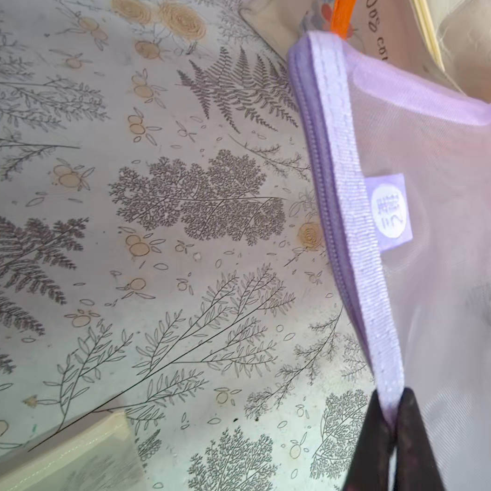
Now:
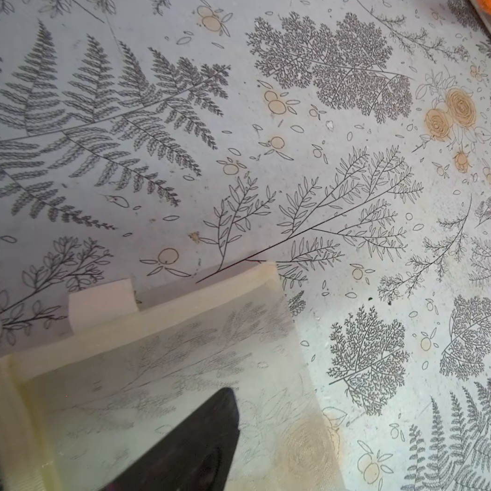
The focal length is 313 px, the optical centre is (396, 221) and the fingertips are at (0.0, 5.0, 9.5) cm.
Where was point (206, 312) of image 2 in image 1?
[39, 482]
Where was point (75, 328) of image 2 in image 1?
out of view
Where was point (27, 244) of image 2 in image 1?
out of view
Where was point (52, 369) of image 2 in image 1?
out of view
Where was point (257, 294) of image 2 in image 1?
[101, 448]
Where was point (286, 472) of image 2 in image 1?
out of view
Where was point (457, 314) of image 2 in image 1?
[329, 413]
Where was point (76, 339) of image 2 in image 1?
out of view
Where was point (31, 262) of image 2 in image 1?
out of view
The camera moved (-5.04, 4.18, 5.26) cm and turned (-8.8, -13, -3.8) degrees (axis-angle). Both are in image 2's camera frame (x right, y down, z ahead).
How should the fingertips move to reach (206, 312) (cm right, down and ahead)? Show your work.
Match in image 1: (39, 482)
Lens distortion: small, but non-square pixels can throw off triangulation
Depth: about 16.5 cm
Right of the camera: about -10.0 cm
Down from the camera: about 4.4 cm
Offset = (right, down, depth) - fingertips = (-10.0, 4.4, 16.5) - (0.0, 5.0, 9.5) = (-10.0, -0.6, 7.0) cm
Between the fingers? no
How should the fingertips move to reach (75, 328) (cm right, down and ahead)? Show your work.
Match in image 1: out of view, so can't triangulate
Depth: about 13.3 cm
Right of the camera: about -13.7 cm
Down from the camera: about 4.2 cm
Offset = (right, down, depth) - fingertips = (-13.7, 4.2, 13.3) - (0.0, 5.0, 9.5) = (-13.7, -0.8, 3.8) cm
Between the fingers? no
